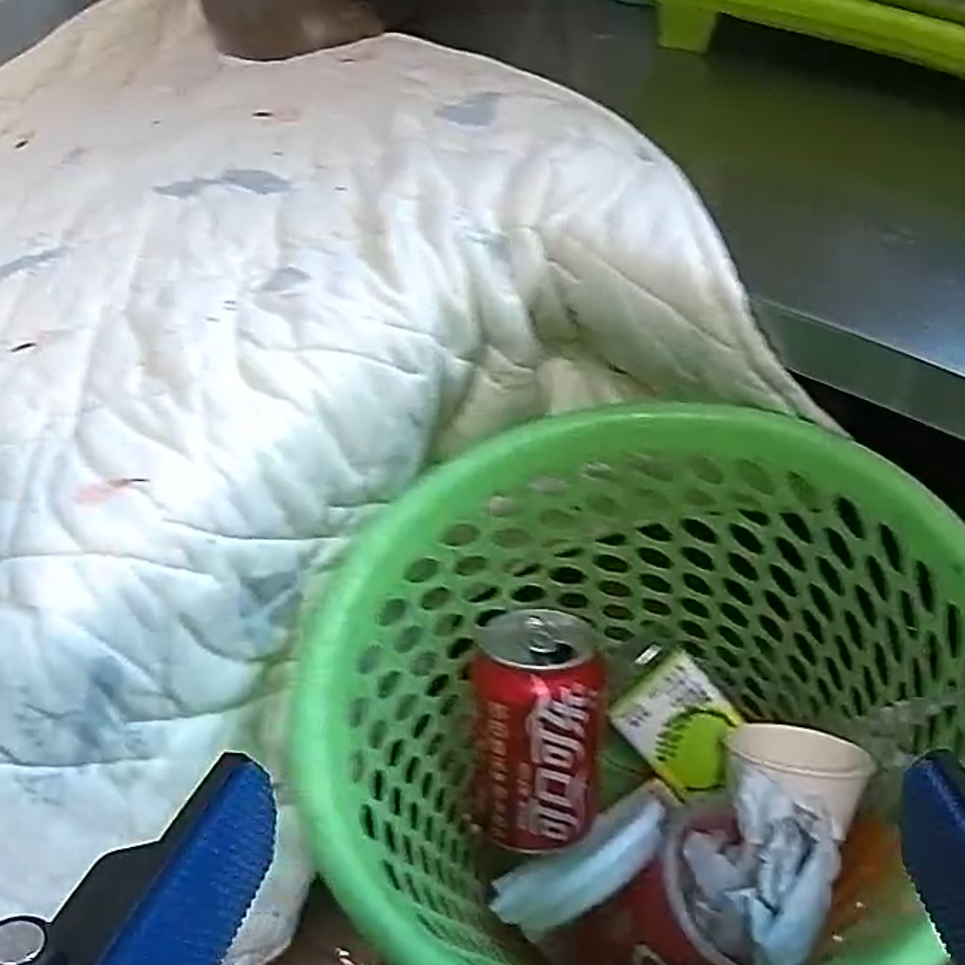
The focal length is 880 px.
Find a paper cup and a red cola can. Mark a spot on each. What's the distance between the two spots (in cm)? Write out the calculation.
Paper cup: pixel (797, 770), depth ≈ 39.0 cm
Red cola can: pixel (534, 749), depth ≈ 38.7 cm
Offset in the image plane ≈ 12.3 cm
Depth offset = 39.0 − 38.7 = 0.3 cm
Total distance = √(offset in the image plane² + depth offset²) = √(12.3² + 0.3²) = 12.3 cm
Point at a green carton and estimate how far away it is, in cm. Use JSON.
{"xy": [676, 720], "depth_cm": 43.4}
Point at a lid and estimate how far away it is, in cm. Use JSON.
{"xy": [582, 871], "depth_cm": 34.9}
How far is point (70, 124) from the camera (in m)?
0.54
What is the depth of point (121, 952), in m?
0.07
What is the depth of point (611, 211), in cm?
35.9
